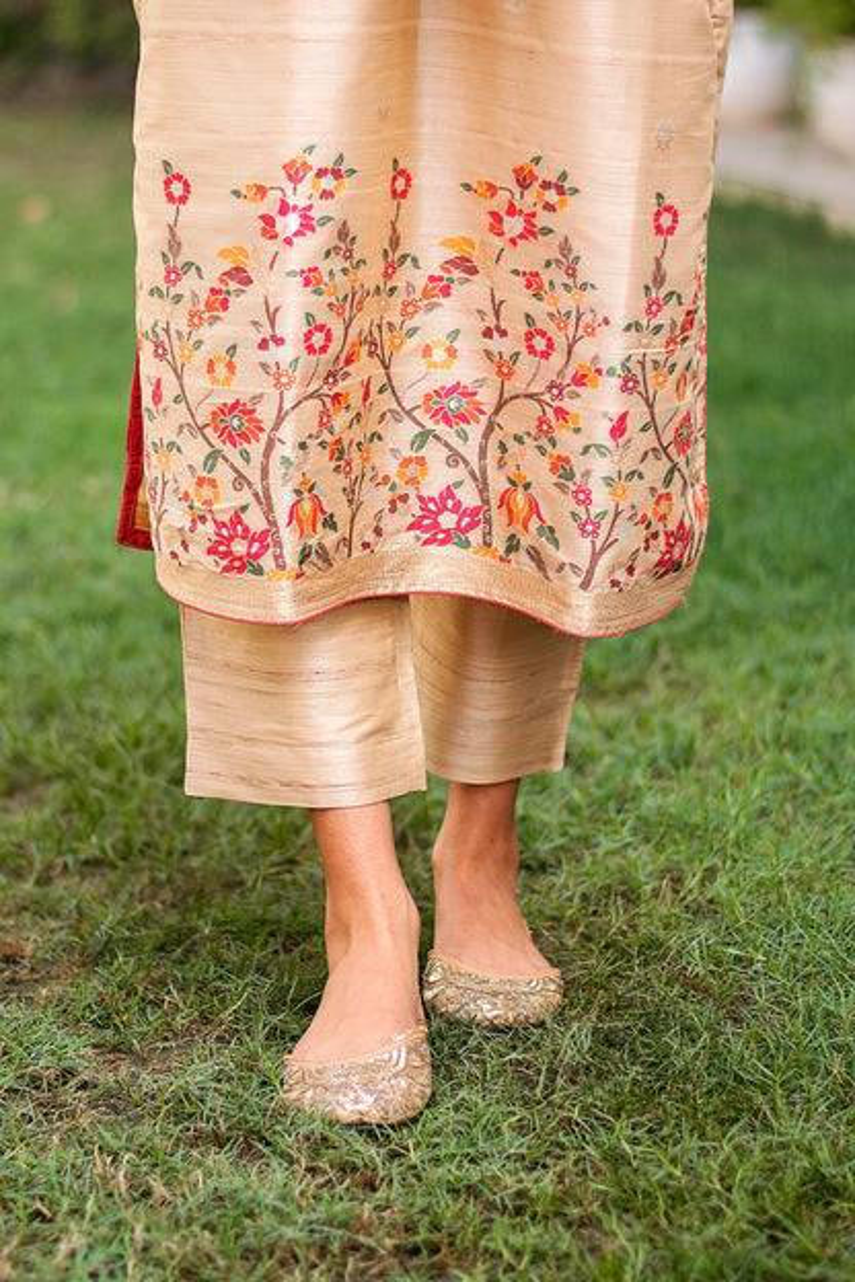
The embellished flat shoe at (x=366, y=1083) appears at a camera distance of 145.5 cm.
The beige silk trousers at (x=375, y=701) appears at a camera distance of 148.1 cm.
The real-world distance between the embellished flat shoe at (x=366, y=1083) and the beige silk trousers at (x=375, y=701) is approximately 24.2 cm.
